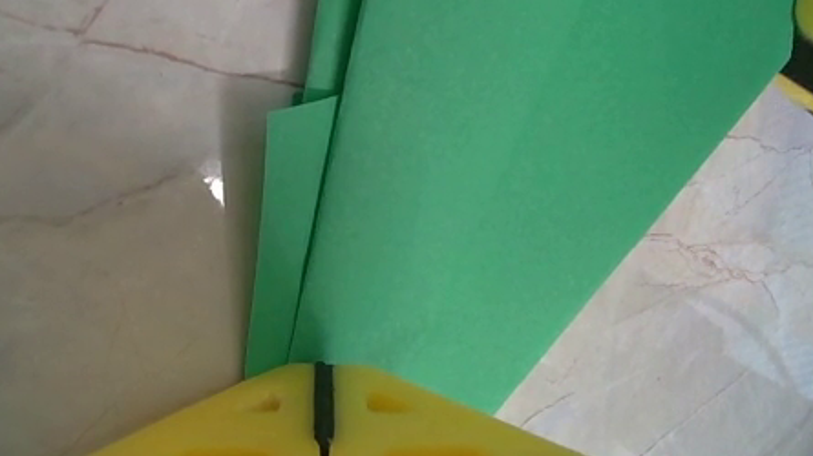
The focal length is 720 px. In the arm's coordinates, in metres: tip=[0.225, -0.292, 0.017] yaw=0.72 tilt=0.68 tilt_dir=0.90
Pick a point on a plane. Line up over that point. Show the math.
Plane: at (549, 41)
Where the gripper would land: (310, 393)
Error right in the image ≈ 0.037 m
Error up in the image ≈ 0.044 m
Image right, in the arm's axes = (cos(yaw), sin(yaw)) = (cos(0.72), sin(0.72)) = (0.752, 0.659)
Image up, in the arm's axes = (-sin(yaw), cos(yaw)) = (-0.659, 0.752)
Move = error right · image right + error up · image up = 0.037 · (0.752, 0.659) + 0.044 · (-0.659, 0.752) = (-0.001, 0.057) m
Target = tip + move = (0.225, -0.292) + (-0.001, 0.057) = (0.224, -0.235) m
Distance to move = √((-0.001)² + 0.057²) = 0.057 m
Lined up already (within 0.02 m)? 0.057 ≥ 0.02, so no
